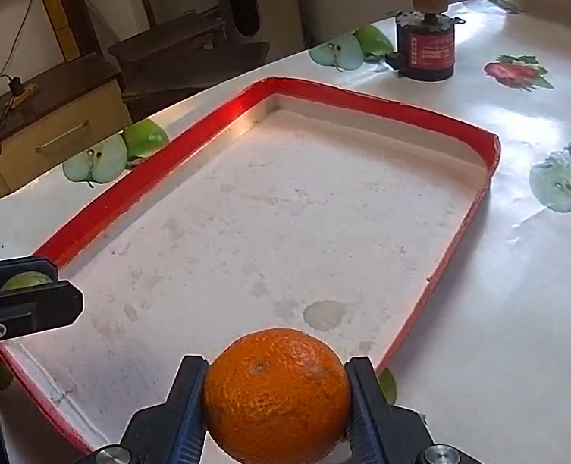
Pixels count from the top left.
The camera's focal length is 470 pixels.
How far is the orange near [277, 410] from where the picture was taken in m?
0.095 m
Find the distance between the tabletop near [565, 258] and the camera. (Unit: m)
0.247 m
How far away does pixel [445, 101] sit from the point where this was shot in m?
0.387 m
What's the depth to pixel [403, 195] in m?
0.301 m
distance camera pixel [304, 27]
(Unit: m)
2.221 m
which is nearer, pixel [321, 120] or pixel [86, 371]
Pixel [86, 371]
Check if pixel [142, 295] is closer to camera than pixel [310, 378].
No
Calculate the distance from the tabletop near [565, 258] to pixel [321, 120]. (Unit: m)
0.219 m
